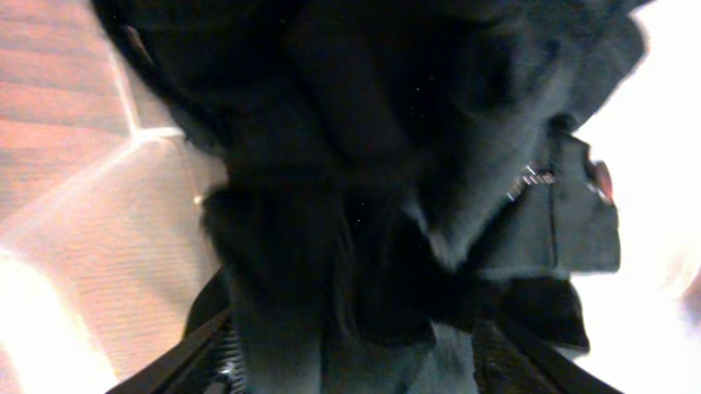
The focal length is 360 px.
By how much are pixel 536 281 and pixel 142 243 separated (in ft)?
0.576

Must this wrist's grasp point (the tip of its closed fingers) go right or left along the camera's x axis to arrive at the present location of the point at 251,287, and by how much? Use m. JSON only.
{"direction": "left", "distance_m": 0.021}

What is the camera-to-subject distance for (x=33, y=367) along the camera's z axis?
18.0 cm

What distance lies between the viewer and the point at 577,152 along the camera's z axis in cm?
13.0

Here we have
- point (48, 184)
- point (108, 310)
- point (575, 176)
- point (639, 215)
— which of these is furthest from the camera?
point (639, 215)

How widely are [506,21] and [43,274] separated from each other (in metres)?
0.216

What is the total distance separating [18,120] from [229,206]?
0.131 m

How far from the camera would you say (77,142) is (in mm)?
151

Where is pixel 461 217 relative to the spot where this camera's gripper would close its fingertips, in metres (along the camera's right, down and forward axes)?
(0.033, -0.028, 0.009)

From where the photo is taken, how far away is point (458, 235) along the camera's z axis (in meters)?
0.108

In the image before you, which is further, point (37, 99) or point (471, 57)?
point (37, 99)

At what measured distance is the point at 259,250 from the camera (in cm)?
7.8

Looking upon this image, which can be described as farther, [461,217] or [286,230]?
[461,217]

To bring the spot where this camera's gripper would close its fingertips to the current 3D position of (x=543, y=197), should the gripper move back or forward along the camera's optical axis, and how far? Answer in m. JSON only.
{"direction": "forward", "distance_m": 0.029}

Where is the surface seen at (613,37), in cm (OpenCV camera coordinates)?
(9.5, -5.8, 12.8)

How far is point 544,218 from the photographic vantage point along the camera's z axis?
0.404ft

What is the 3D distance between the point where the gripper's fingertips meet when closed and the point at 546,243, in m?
0.075

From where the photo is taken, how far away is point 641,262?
0.262m

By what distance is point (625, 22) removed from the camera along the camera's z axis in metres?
0.129

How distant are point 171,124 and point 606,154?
0.247 metres

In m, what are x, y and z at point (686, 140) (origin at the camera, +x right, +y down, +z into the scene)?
(0.219, -0.038, 0.232)

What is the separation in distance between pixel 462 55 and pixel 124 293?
0.619 ft

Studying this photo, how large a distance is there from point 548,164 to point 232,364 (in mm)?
118

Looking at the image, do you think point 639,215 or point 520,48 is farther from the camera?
point 639,215

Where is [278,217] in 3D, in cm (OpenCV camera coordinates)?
(-1.7, 0.4, 8.0)

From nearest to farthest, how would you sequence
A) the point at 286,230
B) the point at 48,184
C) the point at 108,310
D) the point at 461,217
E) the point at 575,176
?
the point at 286,230 → the point at 461,217 → the point at 575,176 → the point at 48,184 → the point at 108,310

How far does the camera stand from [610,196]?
137mm
